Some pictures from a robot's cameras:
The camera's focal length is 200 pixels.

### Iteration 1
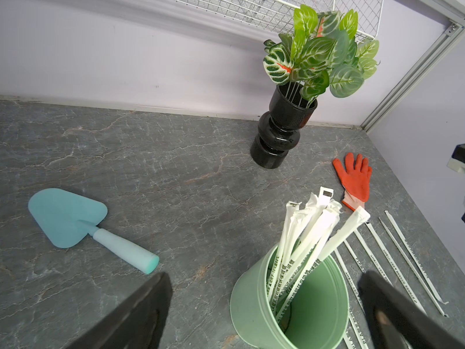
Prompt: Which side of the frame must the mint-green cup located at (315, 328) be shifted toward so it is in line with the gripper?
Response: Left.

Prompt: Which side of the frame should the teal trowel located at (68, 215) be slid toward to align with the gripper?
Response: Right.

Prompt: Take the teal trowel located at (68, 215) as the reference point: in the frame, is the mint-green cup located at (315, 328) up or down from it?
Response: Down.


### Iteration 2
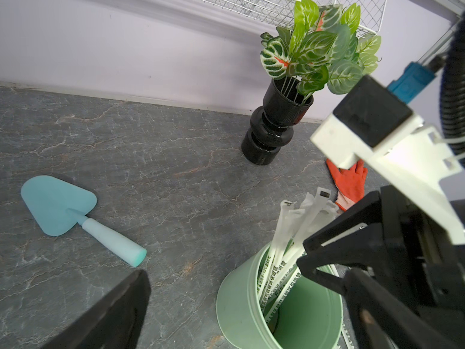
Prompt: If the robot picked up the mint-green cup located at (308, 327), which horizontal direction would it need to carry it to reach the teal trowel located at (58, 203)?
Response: Left.

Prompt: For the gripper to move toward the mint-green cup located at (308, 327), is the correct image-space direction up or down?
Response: Down.

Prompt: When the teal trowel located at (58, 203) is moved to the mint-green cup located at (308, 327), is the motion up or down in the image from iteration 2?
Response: Down.

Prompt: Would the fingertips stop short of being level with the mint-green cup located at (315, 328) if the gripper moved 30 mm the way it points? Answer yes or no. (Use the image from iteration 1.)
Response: Yes.

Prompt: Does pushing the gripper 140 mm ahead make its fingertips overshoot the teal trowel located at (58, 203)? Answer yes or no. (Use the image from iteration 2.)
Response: No.

